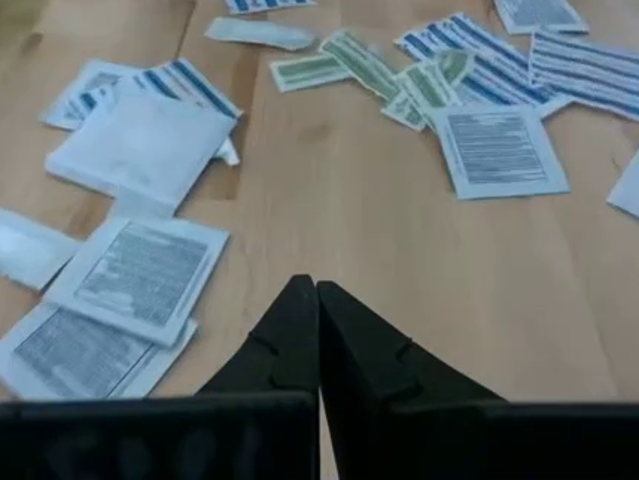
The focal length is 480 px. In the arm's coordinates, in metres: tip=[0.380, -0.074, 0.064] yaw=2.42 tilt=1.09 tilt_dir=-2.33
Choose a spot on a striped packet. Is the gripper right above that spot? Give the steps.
Striped packet: pixel (595, 72)
Going straight down, the gripper lands at: (300, 393)
Error right in the picture ≈ 0.160 m
Error up in the picture ≈ 0.165 m
Picture right, in the arm's axes = (cos(yaw), sin(yaw)) = (cos(2.42), sin(2.42)) = (-0.751, 0.661)
Picture up, in the arm's axes = (-sin(yaw), cos(yaw)) = (-0.661, -0.751)
Move = error right * picture right + error up * picture up = 0.160 * (-0.751, 0.661) + 0.165 * (-0.661, -0.751) = (-0.229, -0.018) m
Goal = tip + move = (0.380, -0.074) + (-0.229, -0.018) = (0.151, -0.092) m
Length of the move = sqrt((-0.229)^2 + (-0.018)^2) = 0.230 m
Lined up (within 0.02 m)? 0.230 >= 0.02, so no
